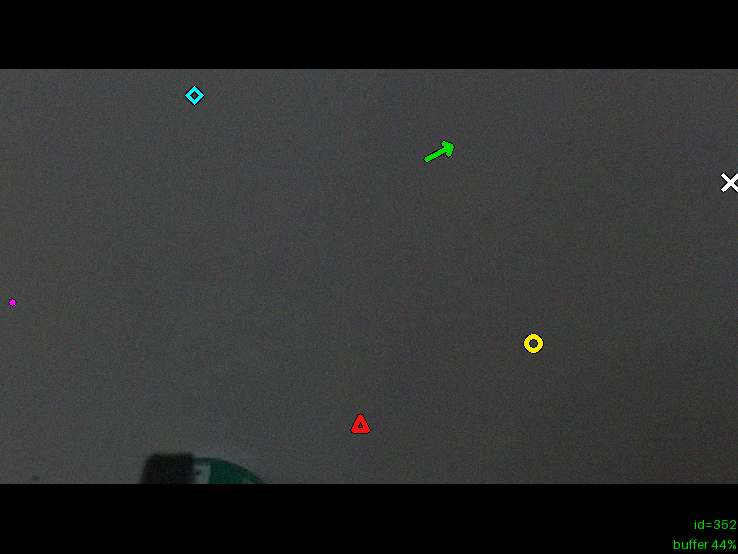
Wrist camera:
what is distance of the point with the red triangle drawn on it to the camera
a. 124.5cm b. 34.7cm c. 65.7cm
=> b
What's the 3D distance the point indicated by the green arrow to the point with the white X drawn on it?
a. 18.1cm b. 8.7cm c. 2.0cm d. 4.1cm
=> b
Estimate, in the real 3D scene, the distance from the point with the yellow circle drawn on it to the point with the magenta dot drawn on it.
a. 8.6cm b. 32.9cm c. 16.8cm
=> c
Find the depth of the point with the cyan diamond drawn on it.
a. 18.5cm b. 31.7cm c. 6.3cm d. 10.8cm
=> b
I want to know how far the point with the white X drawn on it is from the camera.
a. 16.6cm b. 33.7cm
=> b
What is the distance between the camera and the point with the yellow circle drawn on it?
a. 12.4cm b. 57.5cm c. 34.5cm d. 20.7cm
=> c
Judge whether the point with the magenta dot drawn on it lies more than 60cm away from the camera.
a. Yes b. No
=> b
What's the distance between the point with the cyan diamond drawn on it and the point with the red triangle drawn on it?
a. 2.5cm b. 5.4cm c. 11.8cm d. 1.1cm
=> c
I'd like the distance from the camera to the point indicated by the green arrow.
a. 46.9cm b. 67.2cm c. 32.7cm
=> c
